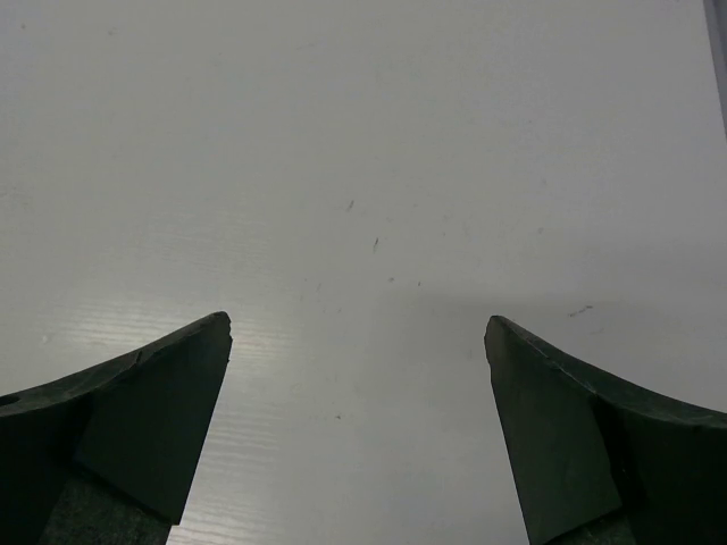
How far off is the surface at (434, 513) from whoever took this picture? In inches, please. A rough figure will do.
11
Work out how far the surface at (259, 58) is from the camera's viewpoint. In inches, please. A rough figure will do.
15
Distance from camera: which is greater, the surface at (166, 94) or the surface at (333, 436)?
surface at (166, 94)
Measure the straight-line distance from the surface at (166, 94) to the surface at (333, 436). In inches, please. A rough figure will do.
12
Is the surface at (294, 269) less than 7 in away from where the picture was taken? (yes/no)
no
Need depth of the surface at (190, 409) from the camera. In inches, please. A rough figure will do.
5
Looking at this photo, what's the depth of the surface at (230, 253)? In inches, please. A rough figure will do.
13
